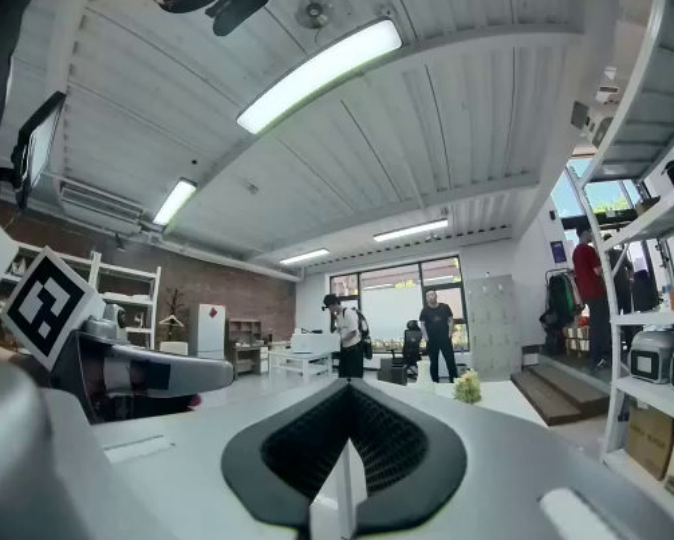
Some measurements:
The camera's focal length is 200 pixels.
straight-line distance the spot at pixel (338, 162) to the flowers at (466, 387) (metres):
2.28
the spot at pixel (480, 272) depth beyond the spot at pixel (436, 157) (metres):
1.61
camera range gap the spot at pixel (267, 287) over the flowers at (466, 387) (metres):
4.49
